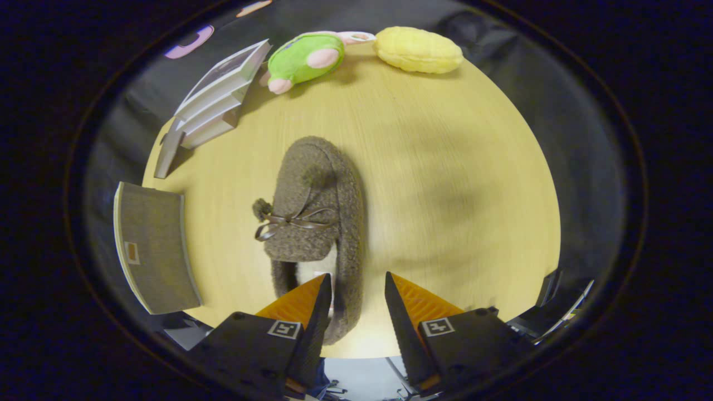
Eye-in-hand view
Who's closer to the camera, the spot at pixel (346, 235) or the spot at pixel (366, 126)?
Answer: The spot at pixel (346, 235).
am i right that the spot at pixel (323, 243) is further from camera than the spot at pixel (413, 131)
True or false?
Answer: False.
Which is closest to the camera between the fuzzy brown slipper at (317, 223) and the spot at pixel (460, 187)?
Answer: The fuzzy brown slipper at (317, 223).
How far is it from the fuzzy brown slipper at (317, 223) over to the spot at pixel (460, 187)?
Answer: Approximately 17.9 centimetres.
What's the z-distance of the spot at pixel (316, 324) from the camera?
Answer: Approximately 7.3 centimetres.
